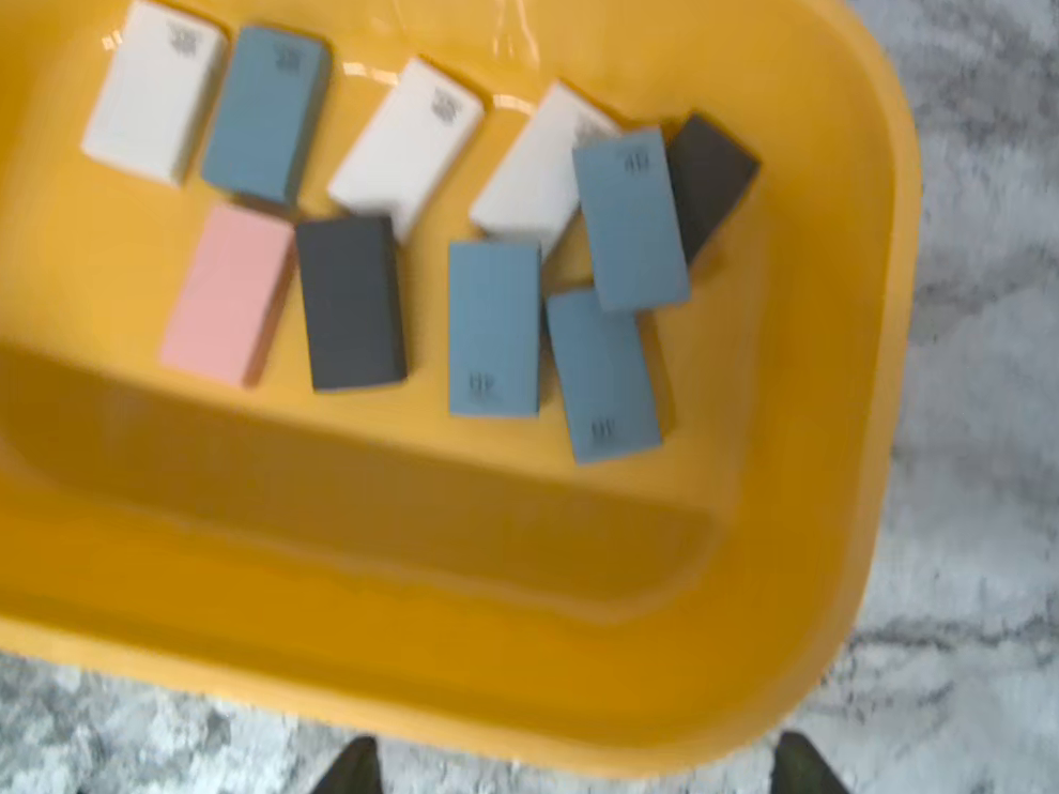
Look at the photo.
<question>Find the true width of the white eraser located at x=168, y=57.</question>
<answer>2.9 centimeters</answer>
<question>Find the true width of the dark eraser located at x=346, y=248.</question>
<answer>2.6 centimeters</answer>
<question>Check the length of the white eraser located at x=168, y=57.</question>
<answer>4.6 centimeters</answer>
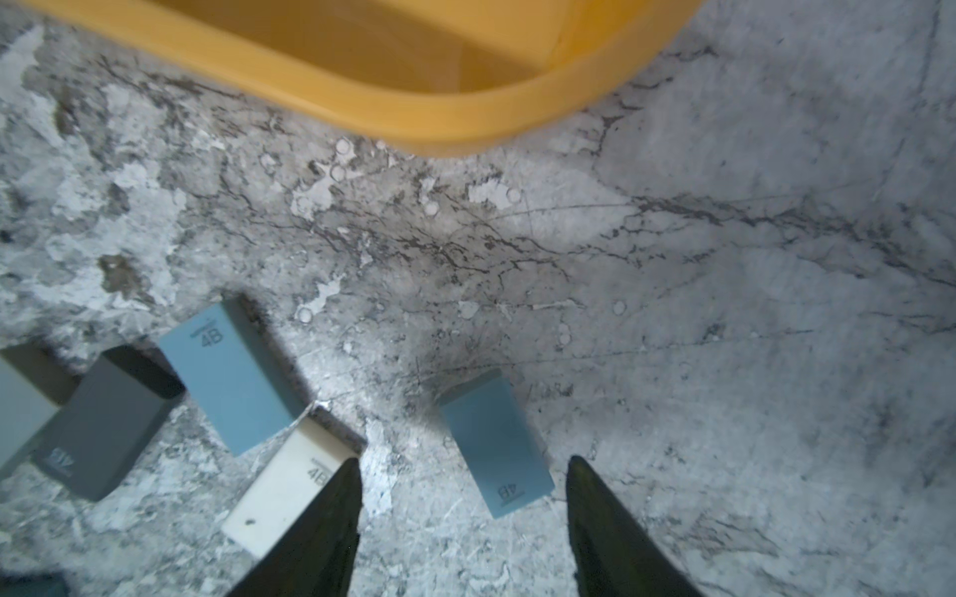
<question>Find the true width of the blue-grey rectangular rubber eraser located at x=479, y=409.</question>
<answer>2.4 centimeters</answer>
<question>Check the length of the blue-grey rectangular rubber eraser located at x=479, y=409.</question>
<answer>4.6 centimeters</answer>
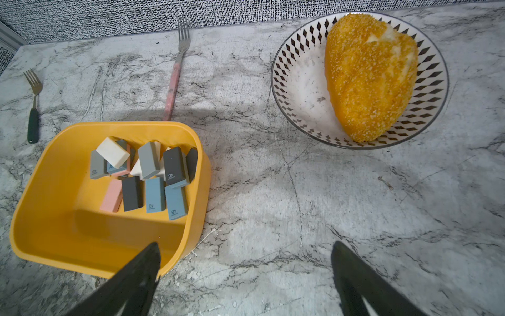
<question>Check the length of the crusty bun located at x=370, y=55.</question>
<answer>13.7 centimeters</answer>
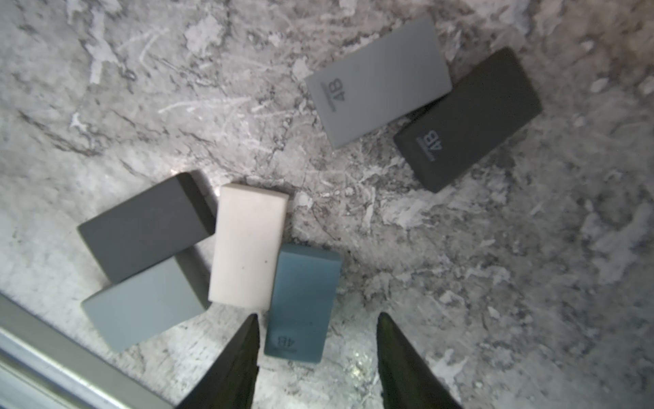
<question>Check the length of the blue-grey eraser located at x=307, y=274.</question>
<answer>4.5 centimeters</answer>
